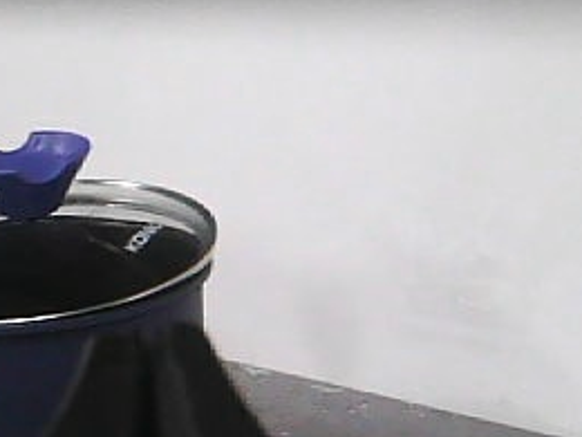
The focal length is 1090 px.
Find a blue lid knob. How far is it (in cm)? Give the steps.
Location: (23, 180)
Edge pixels: (22, 145), (35, 218)
Apparent size = √((35 − 22)² + (218 − 145)²) = 74 px
True size ≈ 3.4 cm
Distance from the camera = focal length × true size ÷ apparent size = 1090 × 3.4 ÷ 74 = 50.1 cm
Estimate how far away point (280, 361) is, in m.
0.746
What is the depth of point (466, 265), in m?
0.658
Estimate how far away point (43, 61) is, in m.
0.832
